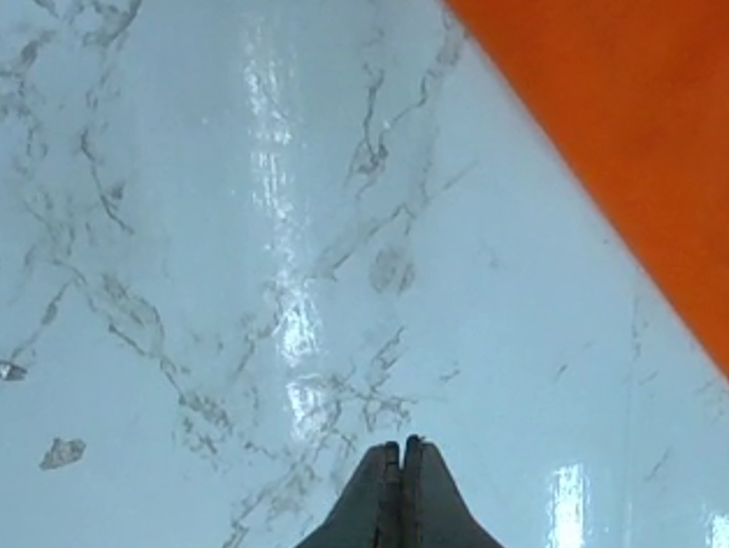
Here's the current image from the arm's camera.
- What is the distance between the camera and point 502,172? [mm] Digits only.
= 242
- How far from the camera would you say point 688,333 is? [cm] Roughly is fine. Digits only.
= 29
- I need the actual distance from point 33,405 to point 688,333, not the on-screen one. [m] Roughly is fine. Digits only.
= 0.19
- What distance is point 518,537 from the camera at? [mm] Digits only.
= 285
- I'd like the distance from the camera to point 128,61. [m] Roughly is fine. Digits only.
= 0.20
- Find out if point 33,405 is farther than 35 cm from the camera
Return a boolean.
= false
